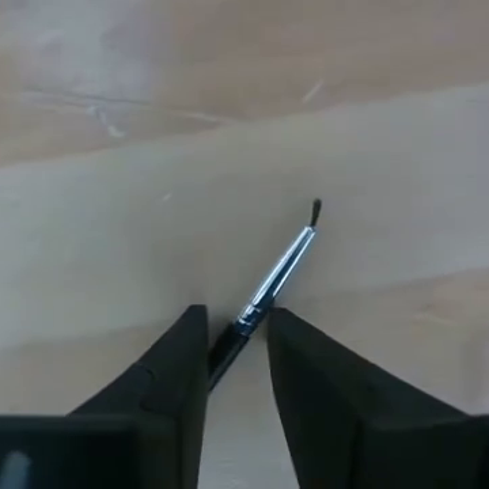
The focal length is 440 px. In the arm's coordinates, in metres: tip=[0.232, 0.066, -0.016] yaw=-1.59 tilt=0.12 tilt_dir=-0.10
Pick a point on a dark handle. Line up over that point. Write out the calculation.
Dark handle: at (228, 345)
Spot straight below the gripper: (238, 321)
Offset right in the picture ≈ -0.003 m
Offset up in the picture ≈ -0.006 m
Picture right, in the arm's axes = (cos(yaw), sin(yaw)) = (cos(-1.59), sin(-1.59)) = (-0.019, -1.000)
Picture up, in the arm's axes = (-sin(yaw), cos(yaw)) = (1.000, -0.019)
Move = offset right × picture right + offset up × picture up = -0.003 × (-0.019, -1.000) + (-0.006) × (1.000, -0.019) = (-0.006, 0.003) m
Goal = tip + move = (0.232, 0.066) + (-0.006, 0.003) = (0.226, 0.069) m
Length of the move = √((-0.006)² + 0.003²) = 0.007 m
Already lined up (within 0.02 m)? 0.007 < 0.02, so yes
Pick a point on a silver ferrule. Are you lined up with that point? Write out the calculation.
Silver ferrule: at (262, 300)
Spot straight below the gripper: (238, 321)
Offset right in the picture ≈ 0.006 m
Offset up in the picture ≈ 0.005 m
Picture right, in the arm's axes = (cos(yaw), sin(yaw)) = (cos(-1.59), sin(-1.59)) = (-0.019, -1.000)
Picture up, in the arm's axes = (-sin(yaw), cos(yaw)) = (1.000, -0.019)
Move = offset right × picture right + offset up × picture up = 0.006 × (-0.019, -1.000) + 0.005 × (1.000, -0.019) = (0.005, -0.006) m
Goal = tip + move = (0.232, 0.066) + (0.005, -0.006) = (0.237, 0.060) m
Length of the move = √(0.005² + (-0.006)²) = 0.008 m
Lined up (within 0.02 m)? 0.008 < 0.02, so yes
